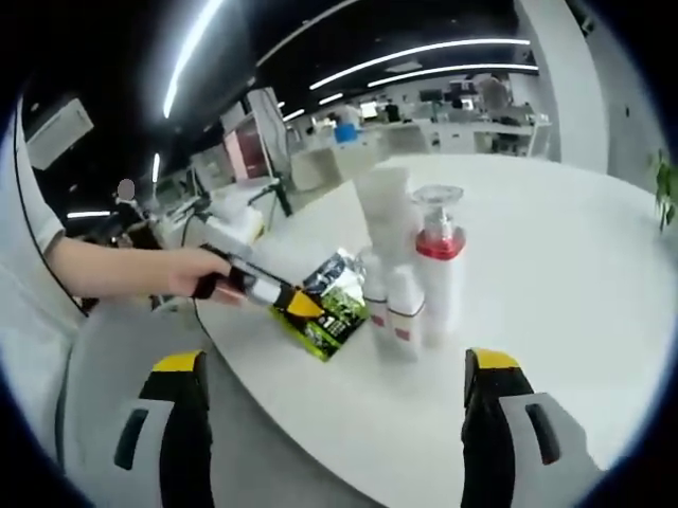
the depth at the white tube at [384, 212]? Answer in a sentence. The white tube at [384, 212] sits about 19.4 cm away.
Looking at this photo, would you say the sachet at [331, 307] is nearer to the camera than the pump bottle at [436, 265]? No.
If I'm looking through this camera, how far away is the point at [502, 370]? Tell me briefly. Close to 6.4 cm.
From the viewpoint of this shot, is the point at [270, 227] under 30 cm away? No.
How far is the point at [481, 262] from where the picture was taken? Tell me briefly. Roughly 30.2 cm from the viewpoint.
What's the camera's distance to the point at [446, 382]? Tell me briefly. Maybe 18.2 cm.
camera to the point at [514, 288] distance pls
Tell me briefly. Roughly 23.8 cm.
